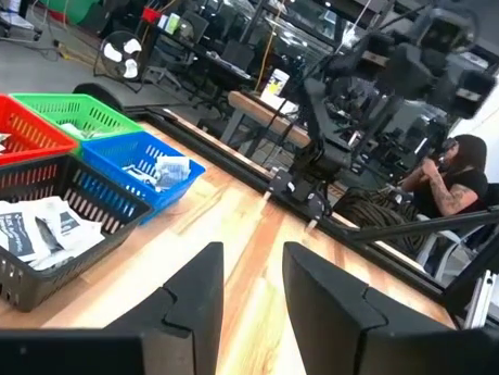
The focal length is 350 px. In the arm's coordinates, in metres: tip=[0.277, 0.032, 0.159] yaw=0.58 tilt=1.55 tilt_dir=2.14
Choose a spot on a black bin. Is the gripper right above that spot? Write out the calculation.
Black bin: at (59, 175)
Going straight down, the gripper lands: below the picture
Offset right in the picture ≈ -0.140 m
Offset up in the picture ≈ 0.246 m
Picture right, in the arm's axes = (cos(yaw), sin(yaw)) = (cos(0.58), sin(0.58)) = (0.836, 0.548)
Picture up, in the arm's axes = (-sin(yaw), cos(yaw)) = (-0.548, 0.836)
Move = offset right · picture right + offset up · picture up = -0.140 · (0.836, 0.548) + 0.246 · (-0.548, 0.836) = (-0.252, 0.129) m
Target = tip + move = (0.277, 0.032) + (-0.252, 0.129) = (0.025, 0.161) m
Length of the move = √((-0.252)² + 0.129²) = 0.283 m
Lined up (within 0.02 m)? 0.283 ≥ 0.02, so no
